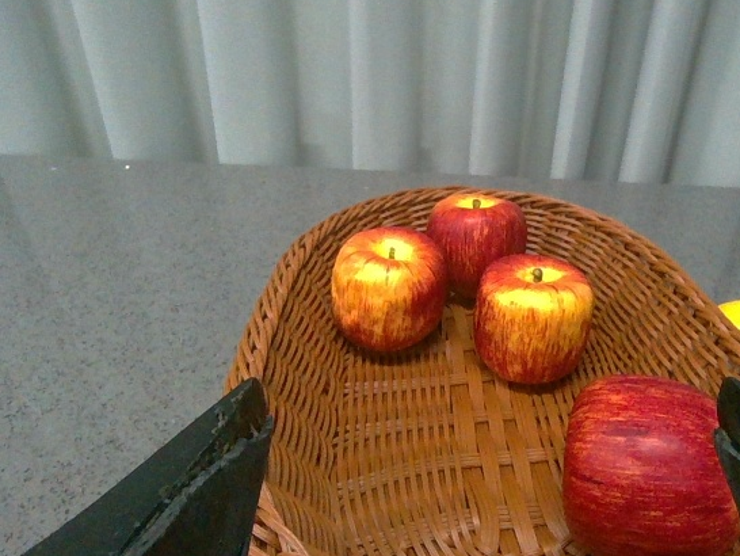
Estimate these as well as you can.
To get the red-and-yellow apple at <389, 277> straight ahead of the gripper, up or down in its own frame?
For pointing at the red-and-yellow apple at <389, 277>, the required vertical shift in the gripper frame is down.
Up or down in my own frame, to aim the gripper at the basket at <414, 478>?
To aim directly at the basket at <414, 478>, the end effector must shift, in its own frame, down.
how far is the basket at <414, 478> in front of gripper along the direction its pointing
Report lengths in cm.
Along the tool axis, the basket at <414, 478> sits beyond the tool tip by 9.2 cm.
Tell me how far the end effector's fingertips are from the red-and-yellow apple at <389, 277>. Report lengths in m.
From the fingertips, the distance to the red-and-yellow apple at <389, 277> comes to 0.194 m.
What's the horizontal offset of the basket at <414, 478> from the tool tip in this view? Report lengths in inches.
Centering the tool tip on the basket at <414, 478> calls for a sideways translation of 0.7 in left.
